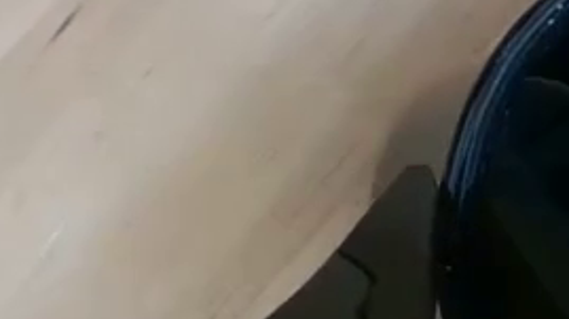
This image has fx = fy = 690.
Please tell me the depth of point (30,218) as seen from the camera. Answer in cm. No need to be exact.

~19 cm.

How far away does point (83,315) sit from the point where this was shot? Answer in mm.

~195 mm.

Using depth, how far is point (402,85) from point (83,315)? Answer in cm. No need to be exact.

~10 cm.

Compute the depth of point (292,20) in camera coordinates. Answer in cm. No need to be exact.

~19 cm.

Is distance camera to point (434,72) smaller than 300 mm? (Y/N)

Y.

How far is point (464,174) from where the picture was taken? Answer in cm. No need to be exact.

~10 cm.

